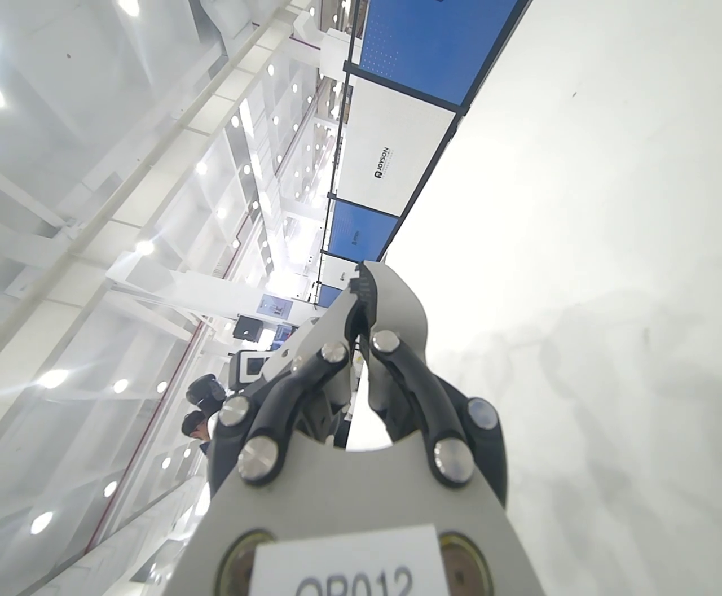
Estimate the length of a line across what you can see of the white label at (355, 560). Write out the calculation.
Real size: about 3.5 cm
Opposite edges: (254, 560), (441, 560)
Size in the image = 441 - 254 = 187 px
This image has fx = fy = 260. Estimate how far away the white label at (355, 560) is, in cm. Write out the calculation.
Depth = focal length * real size / size in the image = 260 * 3.5 / 187 = 4.9 cm
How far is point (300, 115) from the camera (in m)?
6.621
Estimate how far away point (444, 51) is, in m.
1.775
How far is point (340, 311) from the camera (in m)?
0.106
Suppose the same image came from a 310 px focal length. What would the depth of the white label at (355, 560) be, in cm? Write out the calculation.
Depth = focal length * real size / size in the image = 310 * 3.5 / 187 = 5.8 cm
